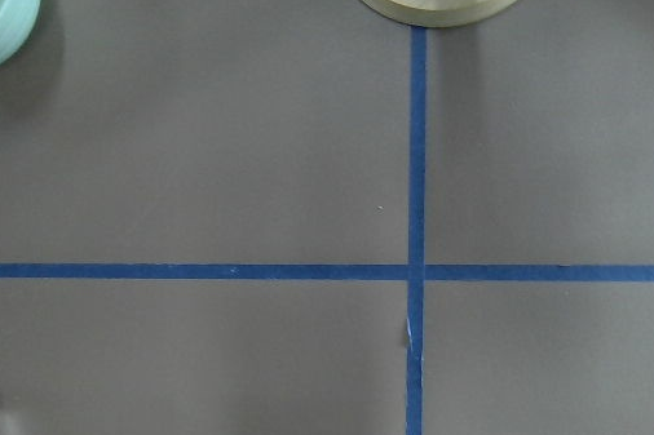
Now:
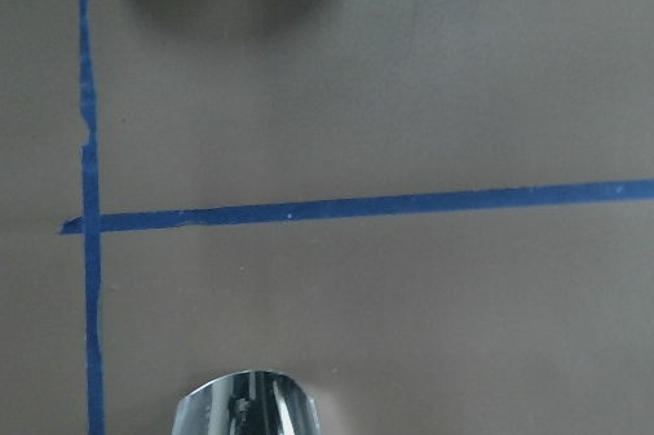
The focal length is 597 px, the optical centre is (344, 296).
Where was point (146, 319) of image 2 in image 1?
out of view
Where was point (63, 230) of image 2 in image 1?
out of view
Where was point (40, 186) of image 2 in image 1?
out of view
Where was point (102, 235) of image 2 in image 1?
out of view
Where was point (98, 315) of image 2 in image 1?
out of view
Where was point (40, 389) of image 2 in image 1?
out of view
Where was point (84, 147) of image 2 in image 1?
out of view
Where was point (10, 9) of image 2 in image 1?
out of view
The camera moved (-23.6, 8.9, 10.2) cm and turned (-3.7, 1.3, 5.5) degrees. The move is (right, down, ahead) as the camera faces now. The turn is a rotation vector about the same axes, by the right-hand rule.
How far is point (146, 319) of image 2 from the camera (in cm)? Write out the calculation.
In image 1: out of view, so can't triangulate
Depth: about 31.6 cm
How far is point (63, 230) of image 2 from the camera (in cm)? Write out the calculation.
In image 1: out of view, so can't triangulate
Depth: about 32.0 cm
